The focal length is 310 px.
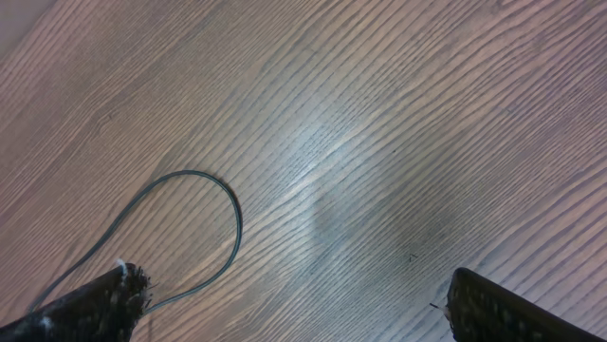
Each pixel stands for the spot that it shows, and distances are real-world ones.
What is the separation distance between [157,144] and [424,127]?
28.7 cm

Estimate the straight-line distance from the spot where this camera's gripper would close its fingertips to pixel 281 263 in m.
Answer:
0.231

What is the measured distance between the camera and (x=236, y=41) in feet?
1.104

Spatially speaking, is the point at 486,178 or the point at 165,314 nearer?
the point at 486,178

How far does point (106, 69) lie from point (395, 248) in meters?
0.384

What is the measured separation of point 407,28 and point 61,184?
1.418 feet

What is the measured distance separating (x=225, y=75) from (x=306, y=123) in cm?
10.7

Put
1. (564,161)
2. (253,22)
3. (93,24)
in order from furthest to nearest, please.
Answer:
1. (93,24)
2. (253,22)
3. (564,161)

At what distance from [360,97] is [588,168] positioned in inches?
8.32

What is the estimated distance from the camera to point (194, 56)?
0.345 metres

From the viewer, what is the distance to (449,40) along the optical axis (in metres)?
0.296

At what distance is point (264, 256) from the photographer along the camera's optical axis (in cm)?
32.0

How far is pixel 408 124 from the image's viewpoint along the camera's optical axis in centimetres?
30.0

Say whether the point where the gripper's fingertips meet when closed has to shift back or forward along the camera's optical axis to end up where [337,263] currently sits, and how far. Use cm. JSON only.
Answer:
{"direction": "forward", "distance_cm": 21.2}

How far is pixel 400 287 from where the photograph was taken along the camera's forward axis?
0.295 metres

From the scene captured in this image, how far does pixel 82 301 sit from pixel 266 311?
0.274m

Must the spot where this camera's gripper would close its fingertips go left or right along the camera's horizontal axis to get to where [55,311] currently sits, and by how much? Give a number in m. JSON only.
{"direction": "left", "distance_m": 0.052}

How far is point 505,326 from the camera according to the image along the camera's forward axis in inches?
2.77

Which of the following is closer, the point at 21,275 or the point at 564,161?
the point at 564,161

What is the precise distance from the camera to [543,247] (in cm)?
27.4

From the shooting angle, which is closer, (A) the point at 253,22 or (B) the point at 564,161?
(B) the point at 564,161

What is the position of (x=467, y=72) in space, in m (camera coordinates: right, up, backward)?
(0.159, 0.093, -0.292)

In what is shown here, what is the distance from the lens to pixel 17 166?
1.255 ft

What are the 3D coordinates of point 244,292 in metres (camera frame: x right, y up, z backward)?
(-0.059, -0.128, -0.323)

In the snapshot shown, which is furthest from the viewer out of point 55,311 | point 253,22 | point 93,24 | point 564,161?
point 93,24

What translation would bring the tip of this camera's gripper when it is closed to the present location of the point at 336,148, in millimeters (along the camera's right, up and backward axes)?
(36, 56, -217)

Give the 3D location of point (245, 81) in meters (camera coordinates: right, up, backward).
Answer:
(-0.060, 0.096, -0.333)
